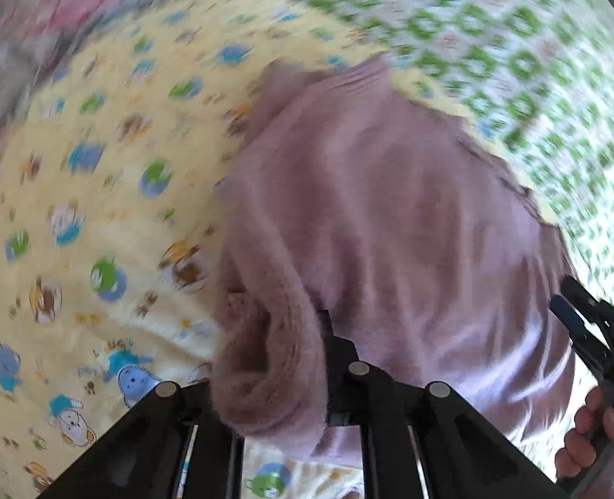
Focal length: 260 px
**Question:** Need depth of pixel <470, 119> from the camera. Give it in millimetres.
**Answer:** 286 mm

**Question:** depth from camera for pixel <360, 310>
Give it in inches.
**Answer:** 5.6 in

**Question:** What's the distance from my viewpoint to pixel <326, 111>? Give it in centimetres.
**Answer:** 17.3 cm

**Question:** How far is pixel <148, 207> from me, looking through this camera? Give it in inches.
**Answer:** 5.7 in

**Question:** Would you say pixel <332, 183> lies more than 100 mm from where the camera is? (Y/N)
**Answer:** Y

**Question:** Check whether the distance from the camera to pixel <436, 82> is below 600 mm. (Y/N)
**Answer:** Y

